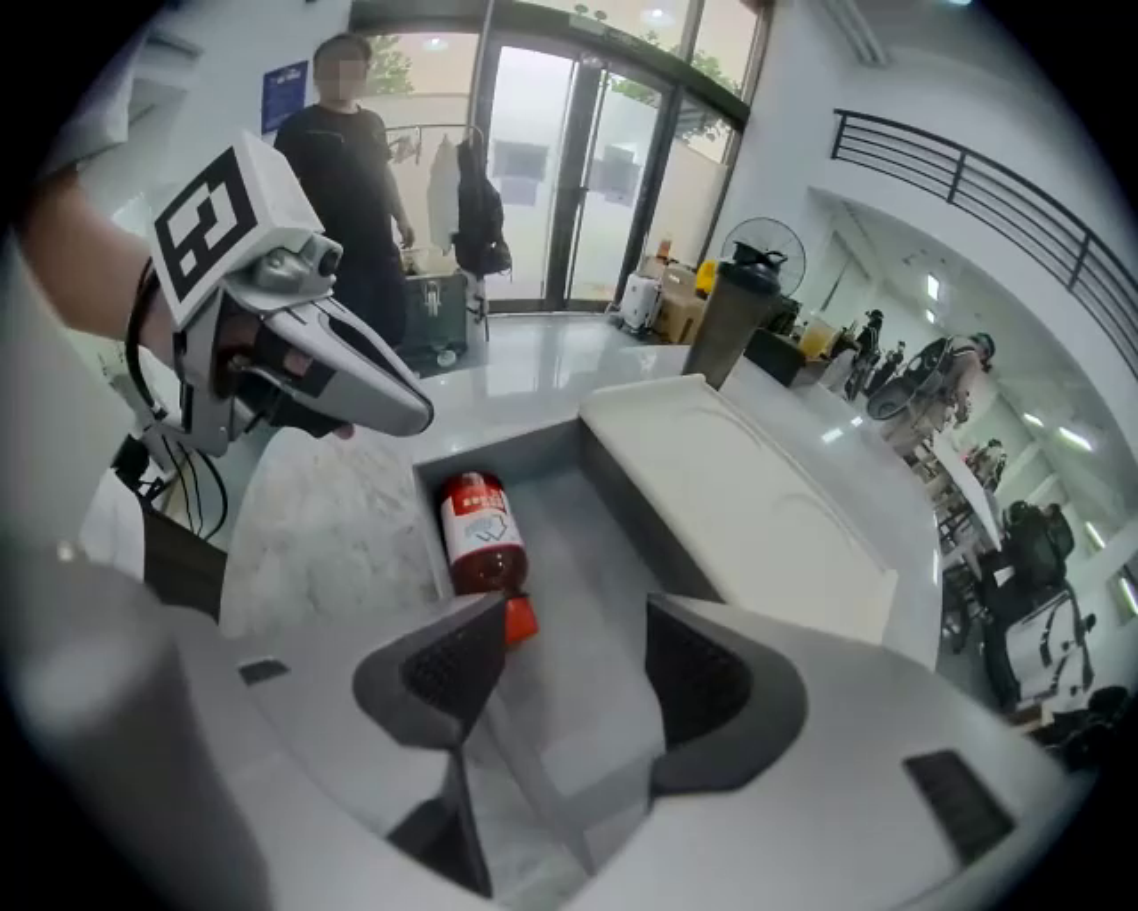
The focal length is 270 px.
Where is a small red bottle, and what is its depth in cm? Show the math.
Position in the image: (488, 557)
Endpoints: (451, 566), (523, 552)
Size in the image = √((523 − 451)² + (566 − 552)²) = 73 px
Actual size ≈ 4.0 cm
Distance = focal length × actual size / size in the image = 270 × 4.0 / 73 = 14.8 cm
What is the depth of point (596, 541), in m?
0.195
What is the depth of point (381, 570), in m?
0.158
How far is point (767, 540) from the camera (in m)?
0.134
